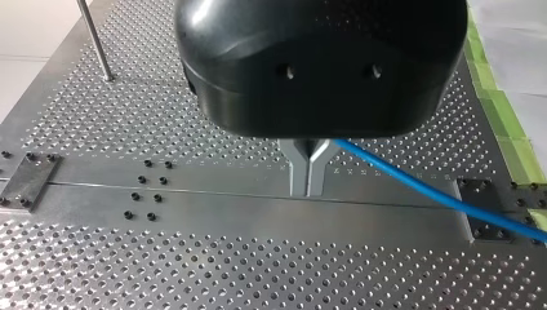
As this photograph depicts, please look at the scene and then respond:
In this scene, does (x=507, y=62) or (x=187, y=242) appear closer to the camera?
(x=187, y=242)

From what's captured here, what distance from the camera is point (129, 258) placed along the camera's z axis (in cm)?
47.7

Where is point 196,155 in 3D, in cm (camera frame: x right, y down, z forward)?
(-12.2, -1.7, 59.0)

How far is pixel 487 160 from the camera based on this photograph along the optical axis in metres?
0.59

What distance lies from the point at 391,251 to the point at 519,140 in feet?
1.02

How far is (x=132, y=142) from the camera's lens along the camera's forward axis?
603 millimetres

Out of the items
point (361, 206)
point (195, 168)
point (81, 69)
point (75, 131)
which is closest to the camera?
point (361, 206)

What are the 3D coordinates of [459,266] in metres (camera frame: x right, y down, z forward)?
(0.221, 0.121, 0.479)

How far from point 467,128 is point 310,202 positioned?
0.990ft

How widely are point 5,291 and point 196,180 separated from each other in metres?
0.26

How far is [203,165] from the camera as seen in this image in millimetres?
576

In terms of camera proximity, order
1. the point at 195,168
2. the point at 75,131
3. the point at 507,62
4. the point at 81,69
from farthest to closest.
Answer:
1. the point at 507,62
2. the point at 81,69
3. the point at 75,131
4. the point at 195,168

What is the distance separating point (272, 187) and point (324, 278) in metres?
0.15

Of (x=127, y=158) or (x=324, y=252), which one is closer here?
(x=324, y=252)

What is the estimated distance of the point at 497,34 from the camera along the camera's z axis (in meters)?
0.83

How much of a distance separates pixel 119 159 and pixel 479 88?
2.042 feet

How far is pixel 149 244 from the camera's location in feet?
1.61

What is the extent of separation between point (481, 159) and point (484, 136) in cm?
5.5

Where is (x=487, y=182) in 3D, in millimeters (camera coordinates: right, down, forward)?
(296, 22, 558)

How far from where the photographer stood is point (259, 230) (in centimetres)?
50.7

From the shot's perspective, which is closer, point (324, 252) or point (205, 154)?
point (324, 252)

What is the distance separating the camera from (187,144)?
0.60 meters

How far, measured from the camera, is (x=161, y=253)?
0.48 meters
